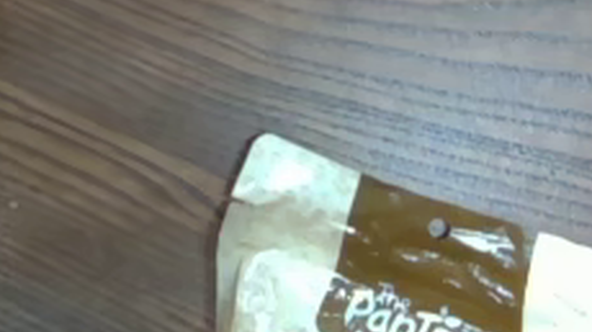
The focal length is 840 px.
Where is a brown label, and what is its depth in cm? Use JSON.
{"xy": [425, 299], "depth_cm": 30.2}
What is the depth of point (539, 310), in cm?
30.5
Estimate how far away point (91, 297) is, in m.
0.324
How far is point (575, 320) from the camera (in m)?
0.305
